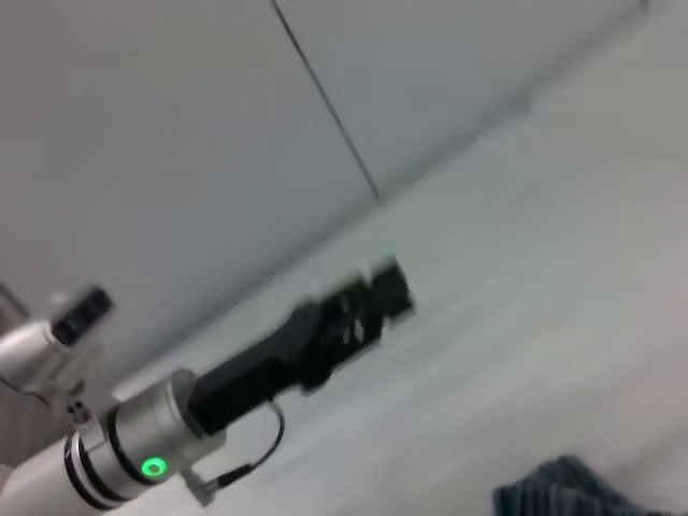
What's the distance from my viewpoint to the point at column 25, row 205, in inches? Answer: approximately 25.7 inches
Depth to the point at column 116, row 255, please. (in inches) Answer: approximately 27.7 inches
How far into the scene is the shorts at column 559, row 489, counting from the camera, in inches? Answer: approximately 14.3 inches
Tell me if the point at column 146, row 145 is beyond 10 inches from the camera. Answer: yes
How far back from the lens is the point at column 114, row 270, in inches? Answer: approximately 28.0 inches
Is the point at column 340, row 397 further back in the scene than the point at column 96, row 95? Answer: no
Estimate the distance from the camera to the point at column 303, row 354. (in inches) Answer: approximately 14.7 inches
